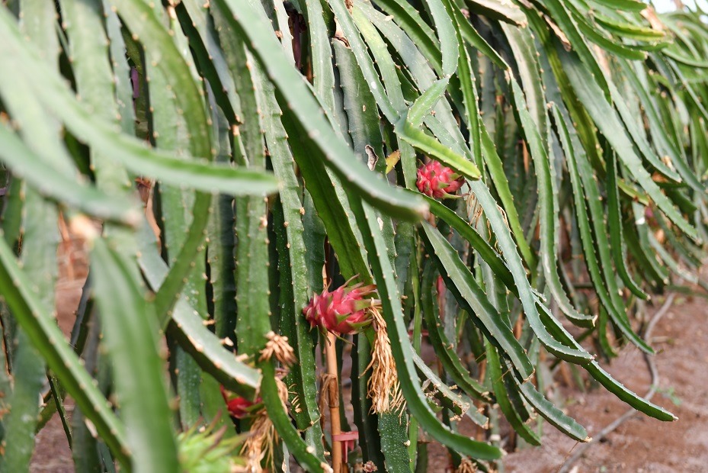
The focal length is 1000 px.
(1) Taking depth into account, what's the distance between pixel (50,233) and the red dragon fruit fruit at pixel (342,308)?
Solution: 0.43 m
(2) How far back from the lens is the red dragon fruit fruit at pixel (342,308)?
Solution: 1.42 m
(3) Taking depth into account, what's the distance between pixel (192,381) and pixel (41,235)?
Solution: 0.27 m
